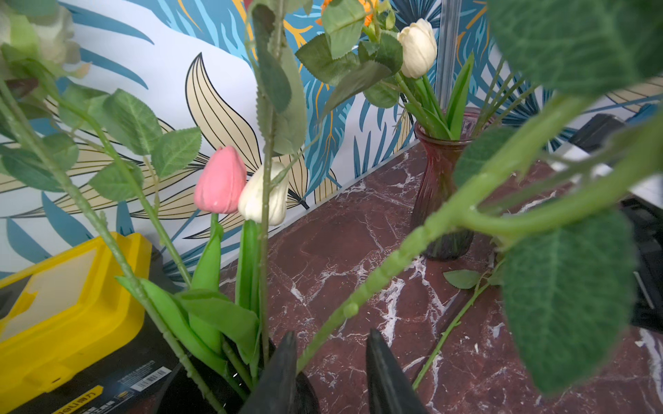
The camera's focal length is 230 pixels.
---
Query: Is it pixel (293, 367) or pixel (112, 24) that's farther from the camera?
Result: Pixel (112, 24).
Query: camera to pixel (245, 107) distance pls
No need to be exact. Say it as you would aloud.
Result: Four hundred thirty-five millimetres.
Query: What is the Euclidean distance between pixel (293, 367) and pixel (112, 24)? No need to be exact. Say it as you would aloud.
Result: Four hundred forty-six millimetres.
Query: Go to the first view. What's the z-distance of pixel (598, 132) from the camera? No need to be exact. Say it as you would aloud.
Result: One hundred seventy-two millimetres.
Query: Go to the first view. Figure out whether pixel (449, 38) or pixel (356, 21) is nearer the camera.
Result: Pixel (356, 21).
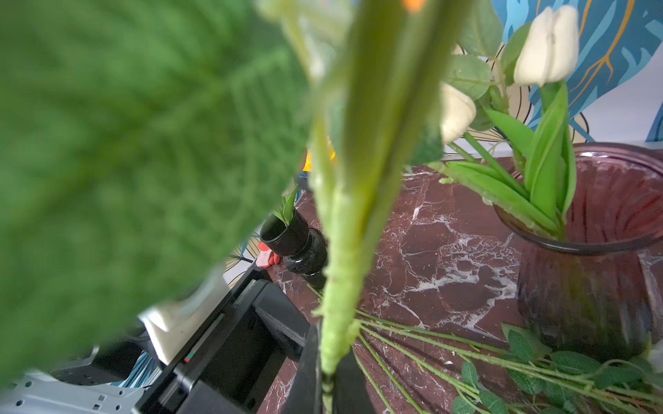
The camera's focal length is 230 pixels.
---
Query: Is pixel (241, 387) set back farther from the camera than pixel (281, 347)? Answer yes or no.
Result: No.
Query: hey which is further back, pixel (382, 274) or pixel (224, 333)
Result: Pixel (382, 274).
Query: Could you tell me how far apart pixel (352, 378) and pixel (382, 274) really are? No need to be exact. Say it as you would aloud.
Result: Four hundred thirty-one millimetres.
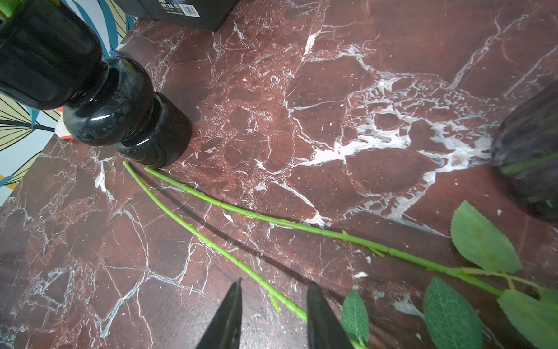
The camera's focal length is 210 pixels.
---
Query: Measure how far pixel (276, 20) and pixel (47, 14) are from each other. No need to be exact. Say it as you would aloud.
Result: Two hundred seventy-five millimetres.
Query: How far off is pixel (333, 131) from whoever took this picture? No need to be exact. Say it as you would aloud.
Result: Two hundred thirty-eight millimetres.
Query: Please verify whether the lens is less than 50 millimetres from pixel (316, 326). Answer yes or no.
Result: No.
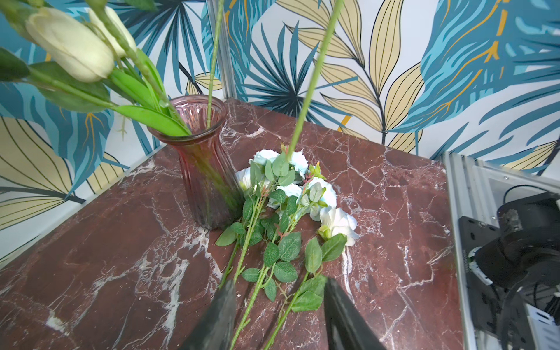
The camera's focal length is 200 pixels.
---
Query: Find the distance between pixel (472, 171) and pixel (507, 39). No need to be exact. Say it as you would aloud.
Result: Two hundred eighty millimetres.
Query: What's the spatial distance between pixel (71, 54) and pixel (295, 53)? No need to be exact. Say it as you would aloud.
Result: Five hundred thirty millimetres.
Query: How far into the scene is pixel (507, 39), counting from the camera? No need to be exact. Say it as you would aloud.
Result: Three hundred seventy-nine millimetres.
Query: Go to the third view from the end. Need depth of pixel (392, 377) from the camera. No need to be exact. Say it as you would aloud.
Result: Three hundred forty-four millimetres.
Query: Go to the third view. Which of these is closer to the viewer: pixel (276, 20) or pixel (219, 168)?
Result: Pixel (219, 168).
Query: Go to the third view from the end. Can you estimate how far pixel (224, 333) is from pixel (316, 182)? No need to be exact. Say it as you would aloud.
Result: One hundred twenty-three millimetres.
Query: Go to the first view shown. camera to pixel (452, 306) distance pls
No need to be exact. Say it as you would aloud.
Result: Three hundred forty-eight millimetres.
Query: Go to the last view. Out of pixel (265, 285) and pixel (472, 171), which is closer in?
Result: Pixel (265, 285).
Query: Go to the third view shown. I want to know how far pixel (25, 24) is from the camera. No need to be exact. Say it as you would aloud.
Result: One hundred forty-three millimetres.
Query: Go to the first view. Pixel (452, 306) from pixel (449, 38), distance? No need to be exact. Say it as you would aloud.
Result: Six hundred sixty-five millimetres.
